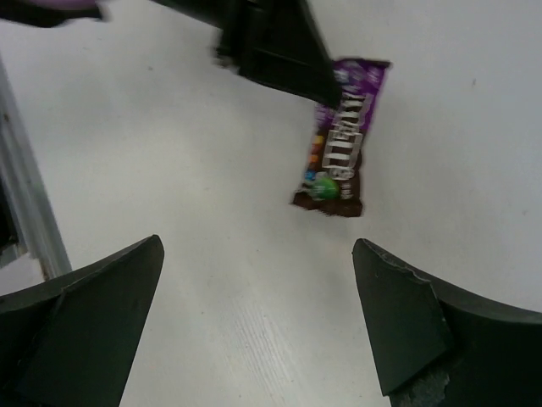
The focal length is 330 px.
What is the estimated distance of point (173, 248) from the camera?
1.278 ft

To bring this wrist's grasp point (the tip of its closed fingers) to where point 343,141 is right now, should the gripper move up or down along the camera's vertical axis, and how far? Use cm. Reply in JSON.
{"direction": "up", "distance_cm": 6.7}

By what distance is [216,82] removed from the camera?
1.368 feet

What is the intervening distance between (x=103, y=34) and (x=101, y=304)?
503mm

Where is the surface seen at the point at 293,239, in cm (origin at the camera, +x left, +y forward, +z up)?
(-2.4, 36.2, -3.4)

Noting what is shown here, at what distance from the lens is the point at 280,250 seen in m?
0.363

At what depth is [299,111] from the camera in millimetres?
387

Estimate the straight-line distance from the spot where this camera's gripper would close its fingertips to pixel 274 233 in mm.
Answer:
218

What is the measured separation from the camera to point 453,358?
0.229ft

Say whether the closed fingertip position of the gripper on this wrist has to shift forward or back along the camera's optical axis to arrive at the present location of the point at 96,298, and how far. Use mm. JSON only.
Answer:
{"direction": "back", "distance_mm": 55}

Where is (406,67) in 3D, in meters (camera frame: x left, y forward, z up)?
(-0.152, 0.368, 0.158)

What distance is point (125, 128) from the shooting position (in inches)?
17.08

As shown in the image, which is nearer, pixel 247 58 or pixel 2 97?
pixel 247 58

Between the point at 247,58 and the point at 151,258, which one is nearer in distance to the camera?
the point at 151,258

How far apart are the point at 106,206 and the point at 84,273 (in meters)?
0.356

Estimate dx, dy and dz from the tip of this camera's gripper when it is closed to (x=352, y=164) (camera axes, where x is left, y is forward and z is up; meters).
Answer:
(-0.068, 0.103, 0.050)

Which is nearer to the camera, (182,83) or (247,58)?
(247,58)

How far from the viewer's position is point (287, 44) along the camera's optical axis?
230 mm

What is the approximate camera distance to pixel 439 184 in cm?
34.0

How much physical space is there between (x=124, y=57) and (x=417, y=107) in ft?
1.272

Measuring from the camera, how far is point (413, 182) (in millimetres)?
346

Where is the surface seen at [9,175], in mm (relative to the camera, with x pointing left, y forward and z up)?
(364, 456, 46)

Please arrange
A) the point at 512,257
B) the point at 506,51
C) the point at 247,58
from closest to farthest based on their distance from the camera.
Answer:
1. the point at 247,58
2. the point at 512,257
3. the point at 506,51

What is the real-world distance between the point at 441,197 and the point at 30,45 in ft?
2.002

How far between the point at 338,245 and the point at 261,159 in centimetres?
13.1

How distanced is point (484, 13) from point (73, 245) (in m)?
0.555

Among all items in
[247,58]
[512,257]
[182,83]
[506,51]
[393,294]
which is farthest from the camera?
[182,83]
